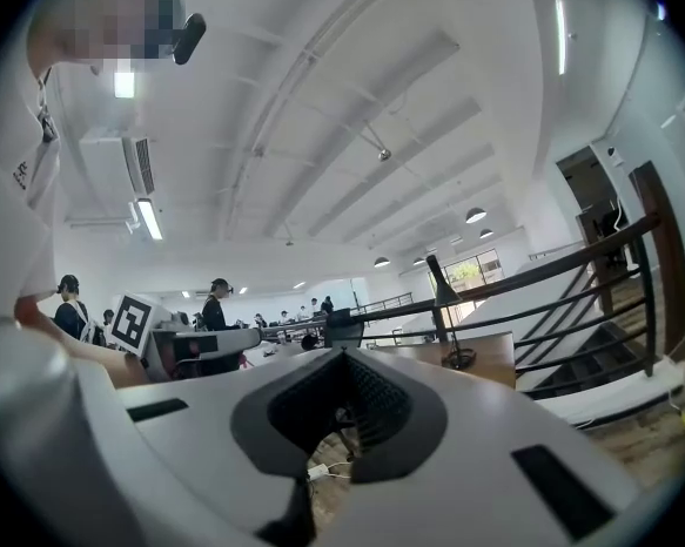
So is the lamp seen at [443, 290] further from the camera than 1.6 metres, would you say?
no

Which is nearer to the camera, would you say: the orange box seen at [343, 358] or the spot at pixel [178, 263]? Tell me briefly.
I can't tell, because I don't see any orange box.

